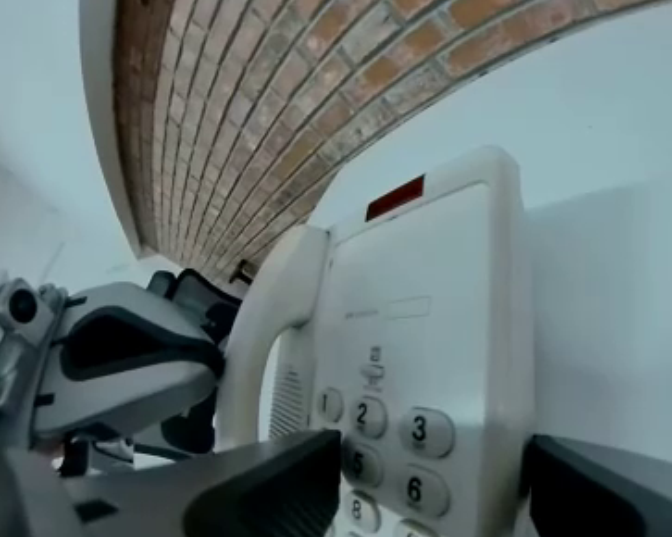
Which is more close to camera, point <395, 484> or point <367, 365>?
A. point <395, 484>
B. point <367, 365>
A. point <395, 484>
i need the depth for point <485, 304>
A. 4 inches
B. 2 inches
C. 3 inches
C. 3 inches
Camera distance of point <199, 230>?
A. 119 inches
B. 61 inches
B. 61 inches
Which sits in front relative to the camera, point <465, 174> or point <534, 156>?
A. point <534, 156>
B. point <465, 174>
B. point <465, 174>
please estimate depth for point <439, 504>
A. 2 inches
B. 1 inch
A. 2 inches
